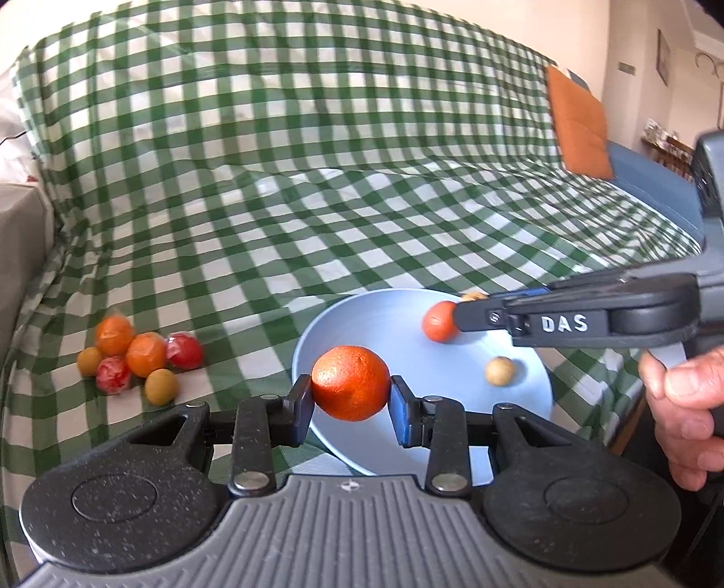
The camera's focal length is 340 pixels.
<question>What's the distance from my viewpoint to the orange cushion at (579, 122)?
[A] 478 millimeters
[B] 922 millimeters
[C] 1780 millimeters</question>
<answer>B</answer>
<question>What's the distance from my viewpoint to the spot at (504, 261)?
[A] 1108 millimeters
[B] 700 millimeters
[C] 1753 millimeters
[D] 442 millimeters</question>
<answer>D</answer>
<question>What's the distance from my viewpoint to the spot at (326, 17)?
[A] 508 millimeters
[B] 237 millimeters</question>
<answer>A</answer>
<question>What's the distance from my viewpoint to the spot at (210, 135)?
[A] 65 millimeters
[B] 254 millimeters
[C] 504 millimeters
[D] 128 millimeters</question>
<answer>C</answer>
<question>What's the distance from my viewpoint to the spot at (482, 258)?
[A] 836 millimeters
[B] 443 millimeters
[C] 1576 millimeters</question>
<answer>B</answer>
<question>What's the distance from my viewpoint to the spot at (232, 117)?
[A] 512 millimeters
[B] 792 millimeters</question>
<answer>A</answer>
